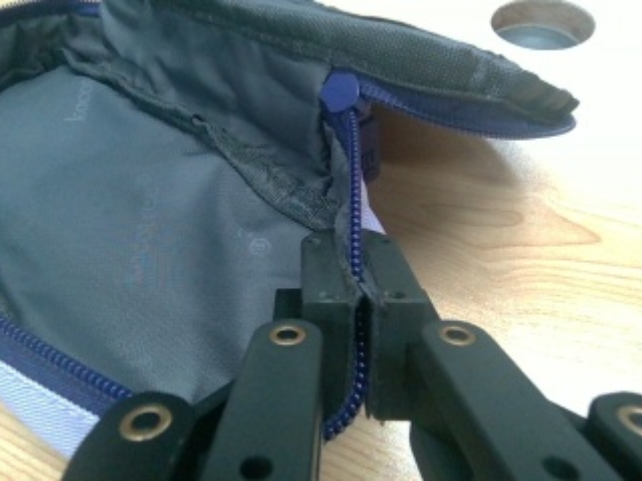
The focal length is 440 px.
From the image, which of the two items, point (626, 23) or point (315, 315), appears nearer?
point (315, 315)

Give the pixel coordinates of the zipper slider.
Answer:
(342, 95)

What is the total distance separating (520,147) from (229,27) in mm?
127

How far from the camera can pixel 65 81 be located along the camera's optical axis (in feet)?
0.675

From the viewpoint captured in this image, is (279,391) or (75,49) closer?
(279,391)

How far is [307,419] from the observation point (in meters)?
0.055

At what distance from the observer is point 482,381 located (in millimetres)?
61

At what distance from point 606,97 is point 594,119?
0.016m

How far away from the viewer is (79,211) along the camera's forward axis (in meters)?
0.170

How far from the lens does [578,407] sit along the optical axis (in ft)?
0.410

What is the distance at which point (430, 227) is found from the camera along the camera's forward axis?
16.4 cm

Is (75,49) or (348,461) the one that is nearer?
(348,461)

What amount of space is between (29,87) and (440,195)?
19.9 cm

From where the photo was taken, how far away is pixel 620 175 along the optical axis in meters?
0.169

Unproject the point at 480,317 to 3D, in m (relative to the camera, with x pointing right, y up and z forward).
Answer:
(0.052, -0.025, 0.143)

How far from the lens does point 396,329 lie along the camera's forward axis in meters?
0.078

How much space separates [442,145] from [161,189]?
118mm

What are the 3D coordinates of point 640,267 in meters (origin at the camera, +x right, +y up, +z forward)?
(0.106, -0.009, 0.147)
